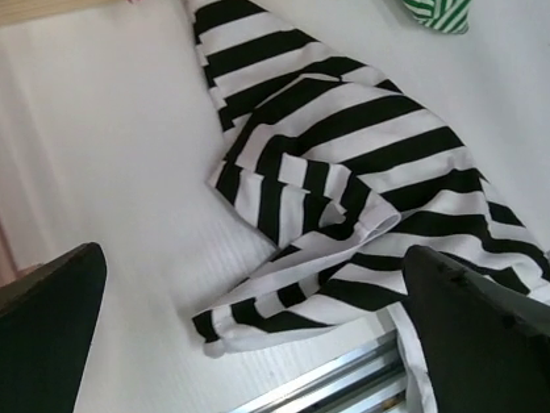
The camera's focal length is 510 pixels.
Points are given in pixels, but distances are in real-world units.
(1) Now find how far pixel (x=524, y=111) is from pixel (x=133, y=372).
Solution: 43.3 centimeters
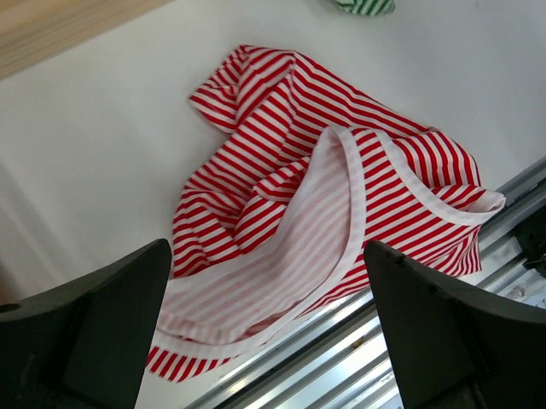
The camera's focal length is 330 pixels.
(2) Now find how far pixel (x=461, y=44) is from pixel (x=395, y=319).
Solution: 36.2 centimeters
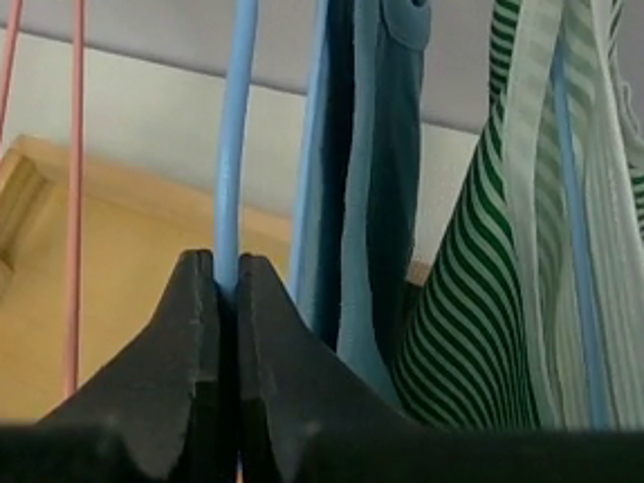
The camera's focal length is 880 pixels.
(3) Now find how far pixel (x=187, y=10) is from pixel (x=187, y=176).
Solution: 13.1 centimeters
